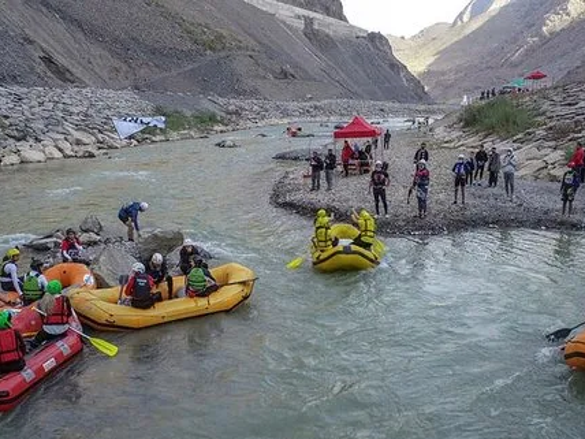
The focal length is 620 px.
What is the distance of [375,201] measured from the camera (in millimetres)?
17021

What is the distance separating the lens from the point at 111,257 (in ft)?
41.6

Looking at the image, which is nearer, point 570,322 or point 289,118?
point 570,322

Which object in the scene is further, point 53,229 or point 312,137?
point 312,137

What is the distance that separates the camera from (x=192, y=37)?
6709 centimetres

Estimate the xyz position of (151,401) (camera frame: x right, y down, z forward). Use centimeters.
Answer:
(-190, 243, 831)

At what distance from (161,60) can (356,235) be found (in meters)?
52.5

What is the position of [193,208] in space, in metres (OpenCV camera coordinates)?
(-3.16, -0.35, 19.80)

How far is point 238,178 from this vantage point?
25559 millimetres

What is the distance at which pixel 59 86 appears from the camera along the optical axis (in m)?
44.5

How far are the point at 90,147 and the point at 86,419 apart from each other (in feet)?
92.1

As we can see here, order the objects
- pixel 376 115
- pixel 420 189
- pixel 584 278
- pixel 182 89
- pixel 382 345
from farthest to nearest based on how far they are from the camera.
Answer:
pixel 376 115
pixel 182 89
pixel 420 189
pixel 584 278
pixel 382 345

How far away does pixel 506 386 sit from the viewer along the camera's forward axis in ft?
27.7

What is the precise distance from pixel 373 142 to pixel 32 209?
45.1 ft

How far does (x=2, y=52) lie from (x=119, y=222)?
3214cm

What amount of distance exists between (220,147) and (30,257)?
22.8 meters

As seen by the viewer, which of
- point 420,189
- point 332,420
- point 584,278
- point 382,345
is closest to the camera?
point 332,420

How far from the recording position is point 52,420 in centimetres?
788

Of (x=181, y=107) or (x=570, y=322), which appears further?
(x=181, y=107)

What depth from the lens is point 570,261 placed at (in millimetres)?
13264

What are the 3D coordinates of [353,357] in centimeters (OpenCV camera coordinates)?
(92, 210, 946)

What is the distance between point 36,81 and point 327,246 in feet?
121

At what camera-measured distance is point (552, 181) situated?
68.3 ft
